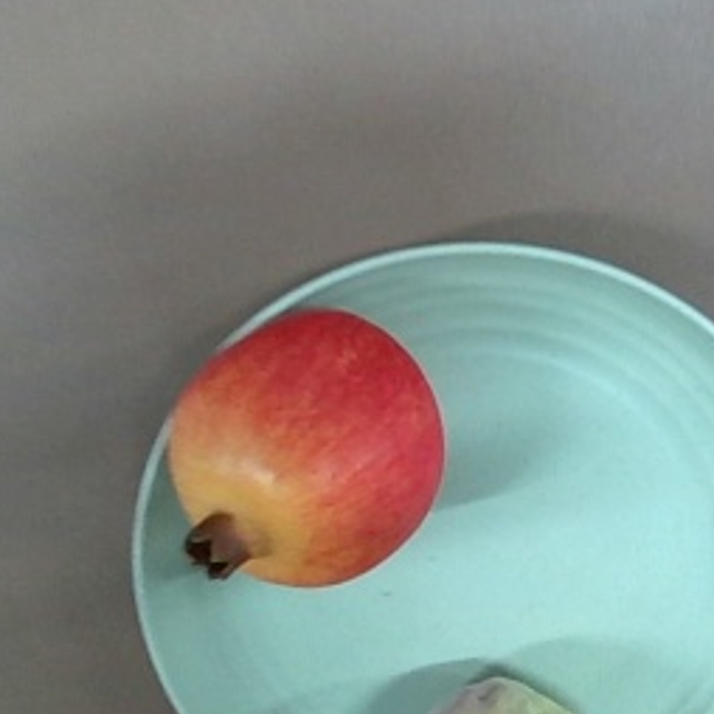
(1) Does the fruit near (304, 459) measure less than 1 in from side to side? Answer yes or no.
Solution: no
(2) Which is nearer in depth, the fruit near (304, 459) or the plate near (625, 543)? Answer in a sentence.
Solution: Between the fruit near (304, 459) and the plate near (625, 543), the one more in the foreground is the fruit.
